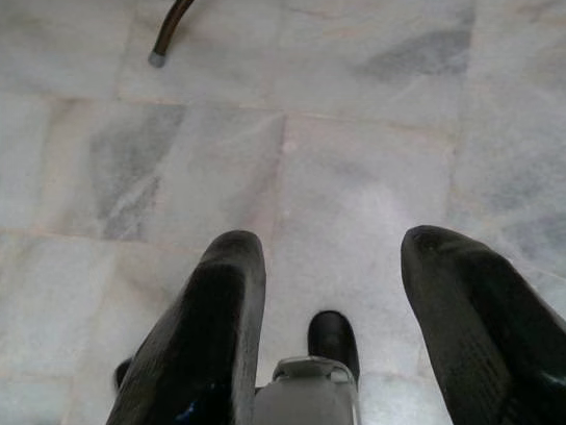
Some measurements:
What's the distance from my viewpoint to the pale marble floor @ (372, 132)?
697 mm
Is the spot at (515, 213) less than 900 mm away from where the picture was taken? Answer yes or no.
yes
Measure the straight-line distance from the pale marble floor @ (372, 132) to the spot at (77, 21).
641 mm
